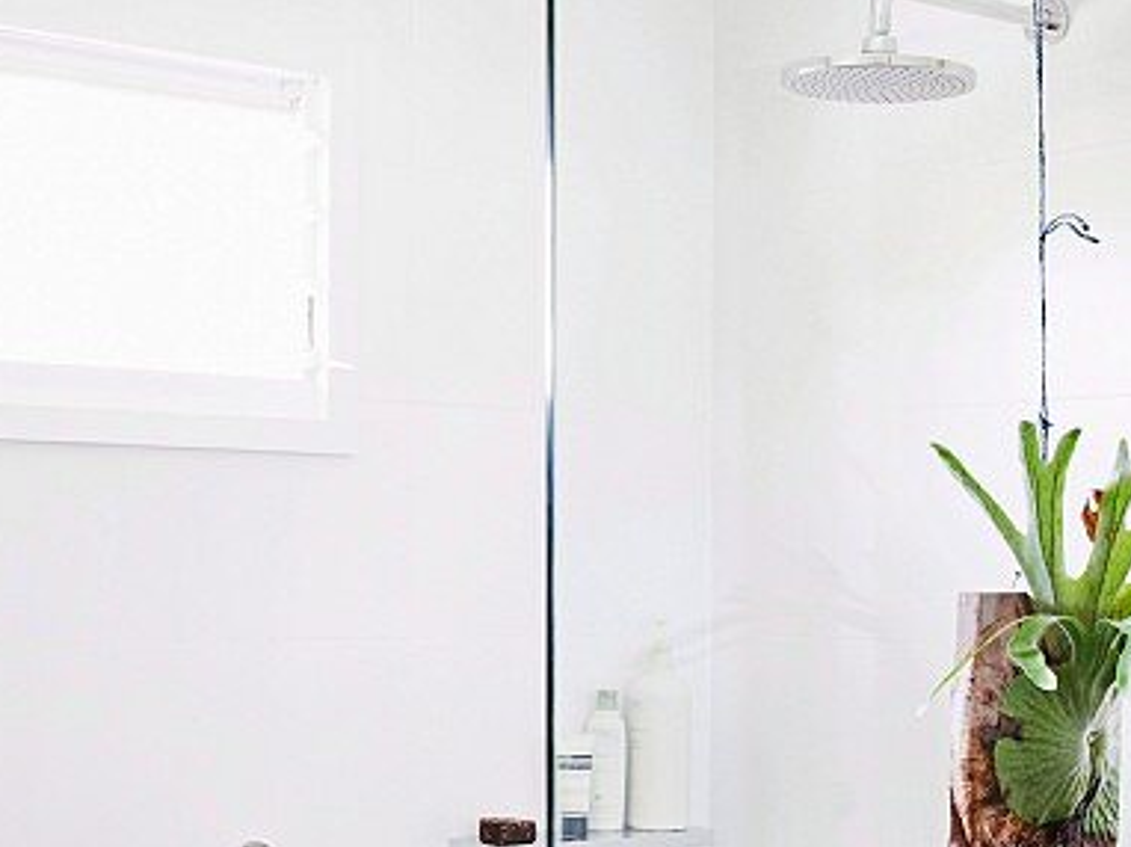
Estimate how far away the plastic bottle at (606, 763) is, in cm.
187.2
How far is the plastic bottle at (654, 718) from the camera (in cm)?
191.7
